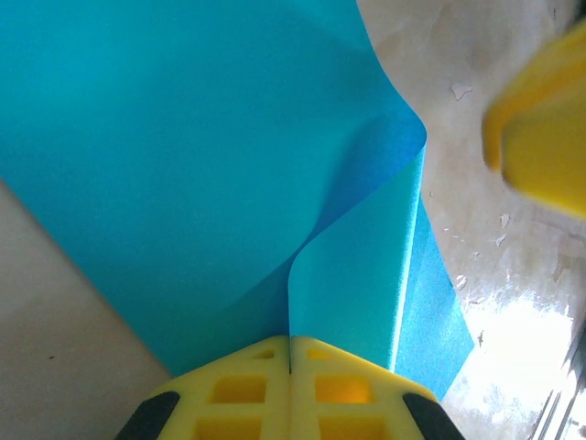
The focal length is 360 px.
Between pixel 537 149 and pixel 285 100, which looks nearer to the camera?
pixel 537 149

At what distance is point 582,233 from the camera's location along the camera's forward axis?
0.258m

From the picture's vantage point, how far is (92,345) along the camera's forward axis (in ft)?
0.221

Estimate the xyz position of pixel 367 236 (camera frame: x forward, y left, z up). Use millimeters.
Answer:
(108, -24, -4)

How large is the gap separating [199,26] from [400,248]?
8.7 cm

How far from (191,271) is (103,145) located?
1.21 inches

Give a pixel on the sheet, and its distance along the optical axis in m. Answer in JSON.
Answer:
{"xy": [183, 156], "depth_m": 0.075}

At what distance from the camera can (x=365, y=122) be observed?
10.8cm

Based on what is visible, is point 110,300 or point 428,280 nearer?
point 110,300

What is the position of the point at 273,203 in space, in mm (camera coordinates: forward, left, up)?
(89, 3, 5)

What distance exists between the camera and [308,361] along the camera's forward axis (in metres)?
0.076

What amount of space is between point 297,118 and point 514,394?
0.676 ft

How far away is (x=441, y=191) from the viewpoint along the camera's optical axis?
0.137 m

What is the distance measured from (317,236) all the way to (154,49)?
5.8 centimetres

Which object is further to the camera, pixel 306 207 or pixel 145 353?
pixel 306 207

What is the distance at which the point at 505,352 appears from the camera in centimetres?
18.8

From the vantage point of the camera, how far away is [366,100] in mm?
108

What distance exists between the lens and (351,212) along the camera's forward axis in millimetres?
105
